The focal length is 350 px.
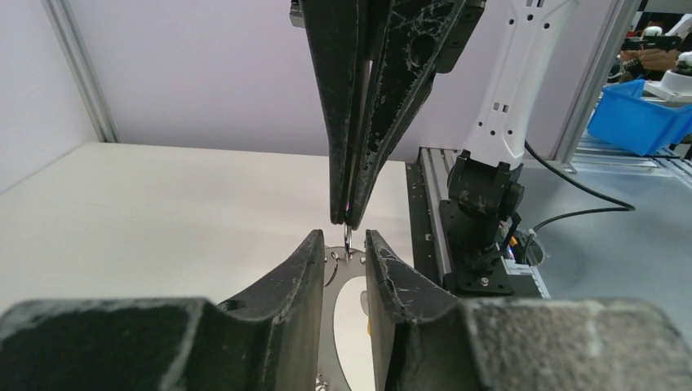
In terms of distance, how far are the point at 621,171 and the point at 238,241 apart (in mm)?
764

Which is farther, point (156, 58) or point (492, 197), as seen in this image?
point (156, 58)

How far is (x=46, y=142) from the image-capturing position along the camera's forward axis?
2.210 ft

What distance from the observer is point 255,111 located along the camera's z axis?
76.2 cm

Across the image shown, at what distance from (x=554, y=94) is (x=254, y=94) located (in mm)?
606

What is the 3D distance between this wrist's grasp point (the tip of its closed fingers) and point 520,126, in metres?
0.324

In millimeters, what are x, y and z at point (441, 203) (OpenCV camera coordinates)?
(154, 8, 588)

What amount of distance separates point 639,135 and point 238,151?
880mm

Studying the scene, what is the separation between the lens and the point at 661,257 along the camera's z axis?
0.508 m

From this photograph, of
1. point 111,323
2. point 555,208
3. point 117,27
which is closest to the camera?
point 111,323

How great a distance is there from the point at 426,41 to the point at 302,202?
0.512 metres

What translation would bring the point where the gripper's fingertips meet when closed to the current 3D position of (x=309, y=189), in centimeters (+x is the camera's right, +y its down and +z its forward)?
(-6.9, -3.3, 48.9)

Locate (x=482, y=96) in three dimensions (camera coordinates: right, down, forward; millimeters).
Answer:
(271, -206, 709)

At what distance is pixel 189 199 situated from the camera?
60.0cm

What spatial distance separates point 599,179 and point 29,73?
1096 millimetres

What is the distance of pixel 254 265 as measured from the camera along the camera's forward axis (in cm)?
47.8

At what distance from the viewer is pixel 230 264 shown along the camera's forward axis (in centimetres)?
47.9

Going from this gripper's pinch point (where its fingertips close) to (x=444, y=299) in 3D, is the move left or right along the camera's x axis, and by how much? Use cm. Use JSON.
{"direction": "right", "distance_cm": 2.4}

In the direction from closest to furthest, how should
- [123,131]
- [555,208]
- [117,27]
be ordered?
[555,208] → [117,27] → [123,131]

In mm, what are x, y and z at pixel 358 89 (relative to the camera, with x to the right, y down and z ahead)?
(3, -37, 118)

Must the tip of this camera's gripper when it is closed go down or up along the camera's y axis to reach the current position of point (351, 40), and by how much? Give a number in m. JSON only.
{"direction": "up", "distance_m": 0.065}

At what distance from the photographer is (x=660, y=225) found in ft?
1.888

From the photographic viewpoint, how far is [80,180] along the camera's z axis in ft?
2.105

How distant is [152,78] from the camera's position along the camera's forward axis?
0.741 m

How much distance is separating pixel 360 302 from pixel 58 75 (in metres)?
0.743

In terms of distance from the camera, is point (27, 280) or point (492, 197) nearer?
point (492, 197)
